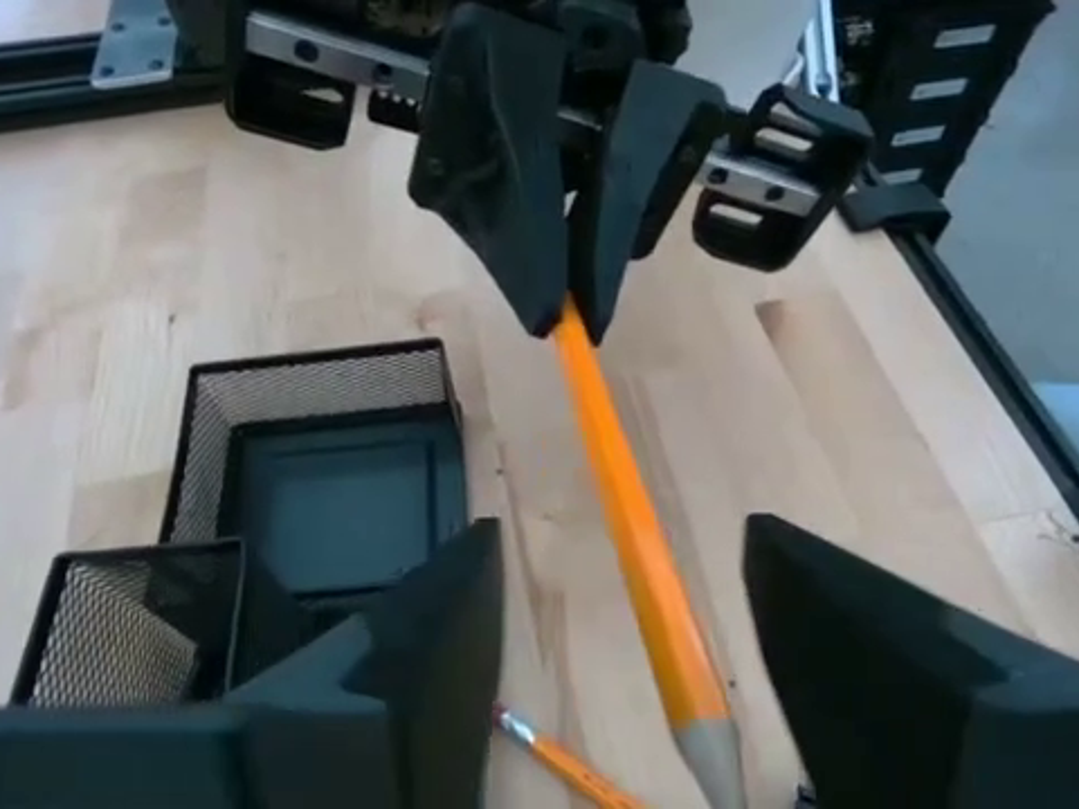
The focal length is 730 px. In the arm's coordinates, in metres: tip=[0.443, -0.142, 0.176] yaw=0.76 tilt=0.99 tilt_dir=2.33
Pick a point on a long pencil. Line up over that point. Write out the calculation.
Long pencil: at (639, 524)
Where the gripper would land: (619, 538)
Gap right in the image ≈ 0.002 m
Gap up in the image ≈ -0.001 m
Image right, in the arm's axes = (cos(yaw), sin(yaw)) = (cos(0.76), sin(0.76)) = (0.725, 0.689)
Image up, in the arm's axes = (-sin(yaw), cos(yaw)) = (-0.689, 0.725)
Move = gap right · image right + gap up · image up = 0.002 · (0.725, 0.689) + (-0.001) · (-0.689, 0.725) = (0.002, 0.001) m
Target = tip + move = (0.443, -0.142) + (0.002, 0.001) = (0.445, -0.141) m
Distance to move = √(0.002² + 0.001²) = 0.002 m
Lined up to begin with (within 0.02 m)? 0.002 < 0.02, so yes
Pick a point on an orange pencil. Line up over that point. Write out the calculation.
Orange pencil: at (558, 760)
Where the gripper would land: (619, 538)
Gap right in the image ≈ -0.008 m
Gap up in the image ≈ 0.002 m
Image right, in the arm's axes = (cos(yaw), sin(yaw)) = (cos(0.76), sin(0.76)) = (0.725, 0.689)
Image up, in the arm's axes = (-sin(yaw), cos(yaw)) = (-0.689, 0.725)
Move = gap right · image right + gap up · image up = -0.008 · (0.725, 0.689) + 0.002 · (-0.689, 0.725) = (-0.007, -0.004) m
Target = tip + move = (0.443, -0.142) + (-0.007, -0.004) = (0.436, -0.146) m
Distance to move = √((-0.007)² + (-0.004)²) = 0.008 m
Lined up to begin with (within 0.02 m)? 0.008 < 0.02, so yes
